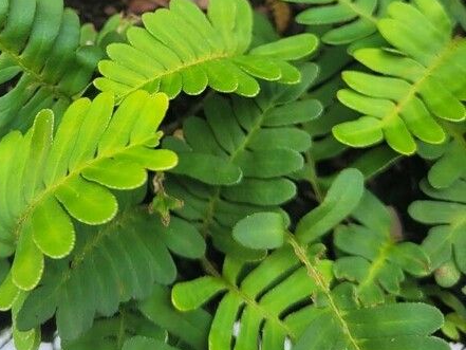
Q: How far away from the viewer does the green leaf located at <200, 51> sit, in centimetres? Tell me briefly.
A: 31.6 centimeters or so.
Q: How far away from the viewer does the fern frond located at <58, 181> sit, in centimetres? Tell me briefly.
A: 28.2 centimeters or so.
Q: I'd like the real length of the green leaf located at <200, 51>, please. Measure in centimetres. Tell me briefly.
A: close to 6.4 centimeters
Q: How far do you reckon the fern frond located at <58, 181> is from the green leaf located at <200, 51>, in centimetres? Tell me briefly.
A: 6.3 centimeters
